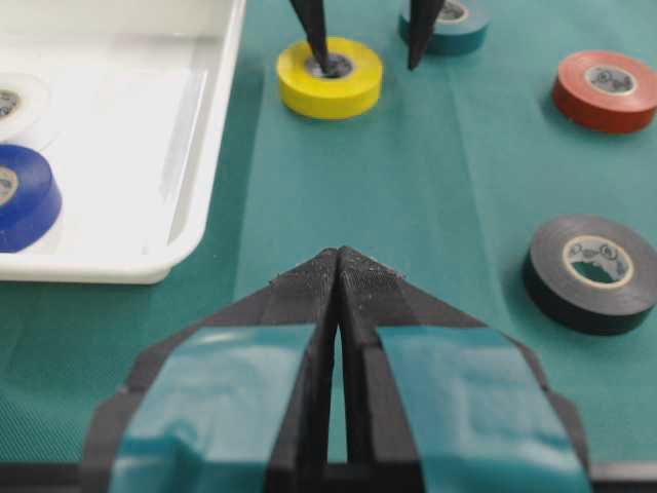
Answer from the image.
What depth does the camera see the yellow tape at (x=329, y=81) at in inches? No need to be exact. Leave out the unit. 17
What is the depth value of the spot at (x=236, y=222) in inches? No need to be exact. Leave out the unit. 15
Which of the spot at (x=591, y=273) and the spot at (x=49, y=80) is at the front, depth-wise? spot at (x=591, y=273)
